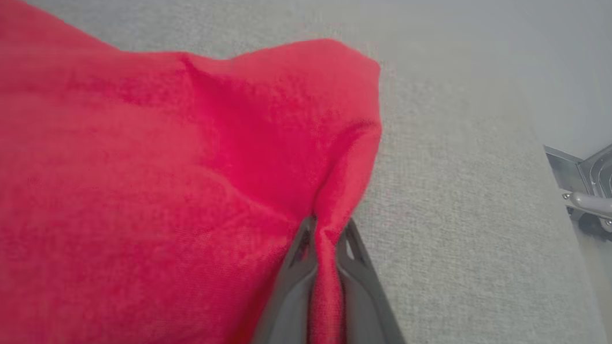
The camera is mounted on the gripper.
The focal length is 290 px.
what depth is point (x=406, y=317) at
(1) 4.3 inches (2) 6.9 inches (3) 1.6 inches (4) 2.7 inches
(1)

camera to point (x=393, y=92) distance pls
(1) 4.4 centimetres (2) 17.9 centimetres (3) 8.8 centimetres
(2)

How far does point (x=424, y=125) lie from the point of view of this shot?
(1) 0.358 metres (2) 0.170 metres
(2)

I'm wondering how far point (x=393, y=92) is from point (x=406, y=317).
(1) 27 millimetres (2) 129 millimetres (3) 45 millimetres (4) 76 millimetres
(2)

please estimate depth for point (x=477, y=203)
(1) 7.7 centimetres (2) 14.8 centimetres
(2)

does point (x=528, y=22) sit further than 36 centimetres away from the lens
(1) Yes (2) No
(1)

